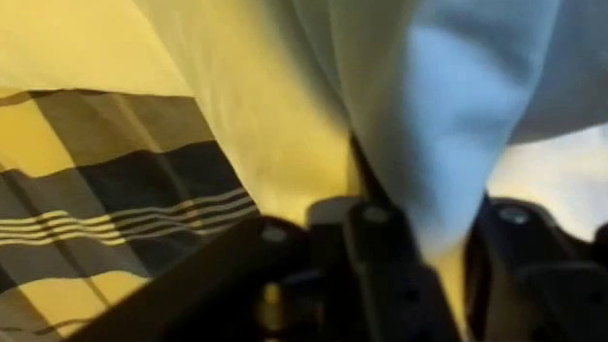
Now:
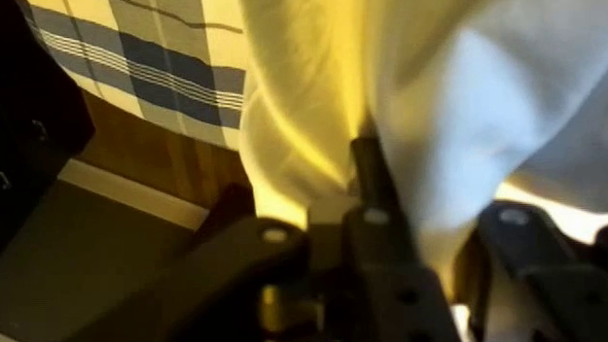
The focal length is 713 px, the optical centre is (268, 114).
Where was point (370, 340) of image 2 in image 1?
on the gripper
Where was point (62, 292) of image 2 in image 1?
out of view
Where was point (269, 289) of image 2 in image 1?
on the gripper
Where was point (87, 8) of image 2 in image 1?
out of view
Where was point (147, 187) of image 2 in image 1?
out of view
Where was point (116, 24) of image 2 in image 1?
out of view
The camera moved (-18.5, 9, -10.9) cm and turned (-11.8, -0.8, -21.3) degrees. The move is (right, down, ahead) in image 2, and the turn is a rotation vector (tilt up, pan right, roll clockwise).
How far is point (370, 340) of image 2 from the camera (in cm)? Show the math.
Same point in image 1: it moves with the camera, so can't triangulate
Depth by eye ≈ 9.0 cm
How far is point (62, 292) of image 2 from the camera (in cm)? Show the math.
Same point in image 1: out of view, so can't triangulate
Depth by eye ≈ 265.3 cm
